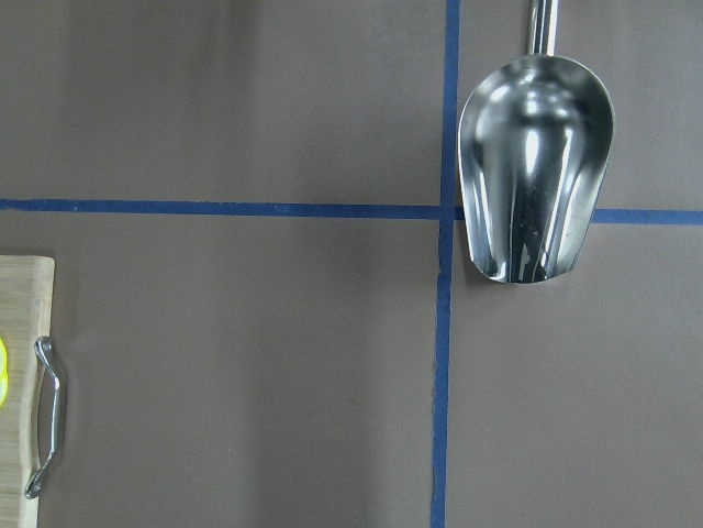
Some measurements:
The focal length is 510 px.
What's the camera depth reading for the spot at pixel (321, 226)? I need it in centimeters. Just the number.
38.0

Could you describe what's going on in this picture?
A shiny metal scoop lies at the upper right of a grey-brown surface, with its handle running out of the top of the view. At the left edge, part of a light wooden board or tray with a curved metal handle is visible, with something yellow on it. Blue lines cross the surface, and much of it is empty.

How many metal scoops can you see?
Just one.

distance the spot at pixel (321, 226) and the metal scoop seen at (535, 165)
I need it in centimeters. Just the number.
15.6

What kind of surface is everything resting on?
It's a flat, plain grey-brown surface marked with blue lines.

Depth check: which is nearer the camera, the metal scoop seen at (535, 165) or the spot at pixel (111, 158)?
metal scoop seen at (535, 165)

